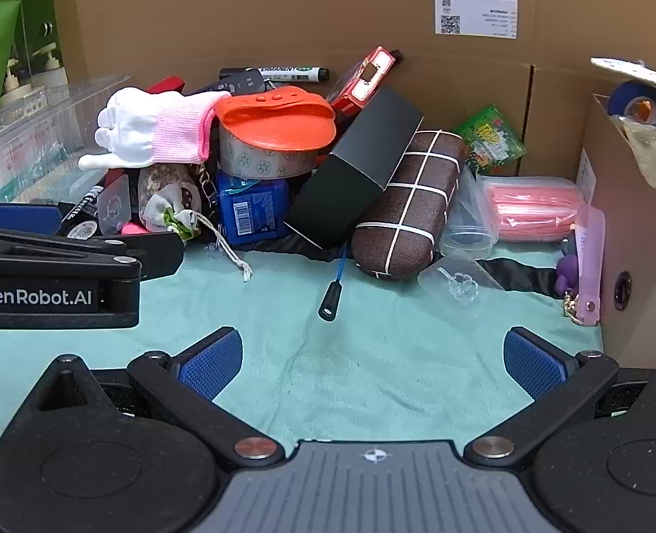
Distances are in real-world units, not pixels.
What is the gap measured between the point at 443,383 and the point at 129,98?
1.140ft

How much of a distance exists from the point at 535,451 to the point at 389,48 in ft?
1.278

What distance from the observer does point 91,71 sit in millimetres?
475

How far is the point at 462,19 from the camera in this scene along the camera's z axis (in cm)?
31.5

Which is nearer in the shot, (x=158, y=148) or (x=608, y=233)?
(x=608, y=233)

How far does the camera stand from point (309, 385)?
0.231 m

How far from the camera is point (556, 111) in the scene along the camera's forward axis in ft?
1.119

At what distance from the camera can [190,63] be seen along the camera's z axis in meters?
0.428

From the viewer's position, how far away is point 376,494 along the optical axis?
50mm

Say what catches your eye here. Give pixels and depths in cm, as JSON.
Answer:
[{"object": "teal cloth", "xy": [363, 359], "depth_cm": 24.4}]

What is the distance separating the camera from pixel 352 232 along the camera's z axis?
31.9 centimetres

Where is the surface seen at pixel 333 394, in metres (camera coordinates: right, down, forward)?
(0.002, 0.074, 0.225)

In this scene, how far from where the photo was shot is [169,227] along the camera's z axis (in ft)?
1.048

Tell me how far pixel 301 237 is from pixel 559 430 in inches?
11.75

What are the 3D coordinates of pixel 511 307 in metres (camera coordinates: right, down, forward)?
(0.130, 0.031, 0.267)

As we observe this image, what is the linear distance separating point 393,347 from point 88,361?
0.213m

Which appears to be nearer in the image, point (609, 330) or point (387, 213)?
point (609, 330)

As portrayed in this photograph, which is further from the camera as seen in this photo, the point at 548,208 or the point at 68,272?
the point at 548,208
